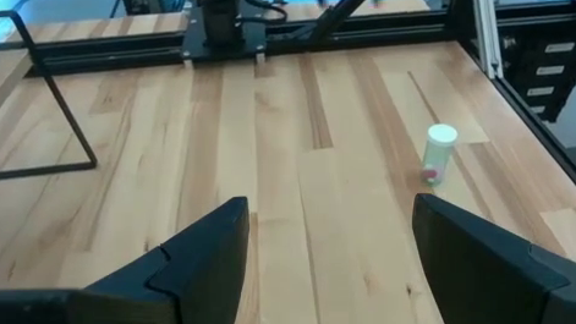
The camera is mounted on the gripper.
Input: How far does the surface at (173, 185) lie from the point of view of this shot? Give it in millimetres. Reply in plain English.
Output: The surface at (173, 185) is at a depth of 424 mm.
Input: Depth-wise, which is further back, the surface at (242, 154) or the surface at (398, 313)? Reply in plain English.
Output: Checking the surface at (242, 154) against the surface at (398, 313), the farther from the camera turns out to be the surface at (242, 154).
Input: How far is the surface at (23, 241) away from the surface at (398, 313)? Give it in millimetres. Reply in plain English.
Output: Between the surface at (23, 241) and the surface at (398, 313), the distance is 346 mm.
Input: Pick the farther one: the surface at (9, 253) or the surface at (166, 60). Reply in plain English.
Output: For the surface at (9, 253) versus the surface at (166, 60), the deeper object is the surface at (166, 60).
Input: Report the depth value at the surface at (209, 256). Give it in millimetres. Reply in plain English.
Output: Looking through the camera, the surface at (209, 256) is about 73 mm away.
